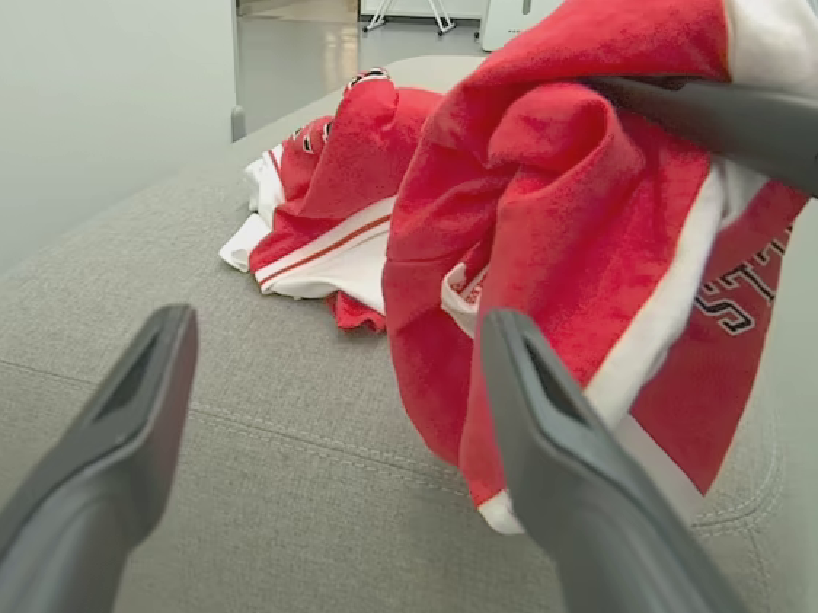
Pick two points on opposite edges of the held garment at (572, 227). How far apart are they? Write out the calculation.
Physical size ≈ 10.6 cm
Opposite edges: (406, 170), (774, 298)
Size in pixels = √((774 - 406)² + (298 - 170)²) = 390 px
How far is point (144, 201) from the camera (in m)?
0.569
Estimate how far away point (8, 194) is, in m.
0.826
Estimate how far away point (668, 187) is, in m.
0.174
